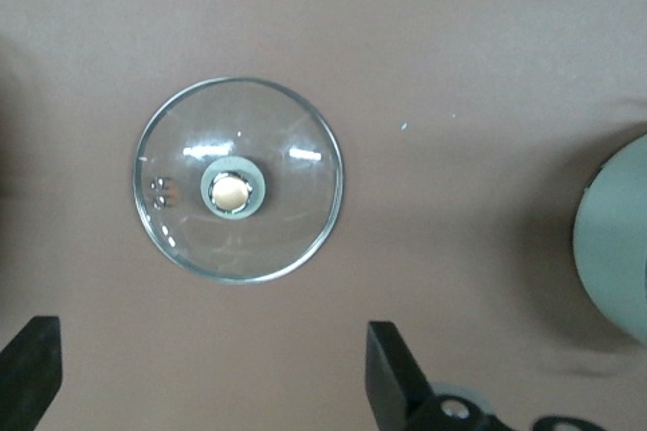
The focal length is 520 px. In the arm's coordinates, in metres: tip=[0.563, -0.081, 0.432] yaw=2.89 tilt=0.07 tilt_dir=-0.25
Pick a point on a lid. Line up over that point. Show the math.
Lid: at (238, 173)
Going straight down, the gripper lands at: (264, 172)
Error right in the picture: about -0.026 m
Error up in the picture: about 0.005 m
Picture right, in the arm's axes = (cos(yaw), sin(yaw)) = (cos(2.89), sin(2.89)) = (-0.969, 0.249)
Picture up, in the arm's axes = (-sin(yaw), cos(yaw)) = (-0.249, -0.969)
Move = error right * picture right + error up * picture up = -0.026 * (-0.969, 0.249) + 0.005 * (-0.249, -0.969) = (0.024, -0.011) m
Target = tip + move = (0.563, -0.081) + (0.024, -0.011) = (0.587, -0.092) m
Distance to move = sqrt(0.024^2 + (-0.011)^2) = 0.026 m
Lined up before moving (within 0.02 m)? 0.026 >= 0.02, so no
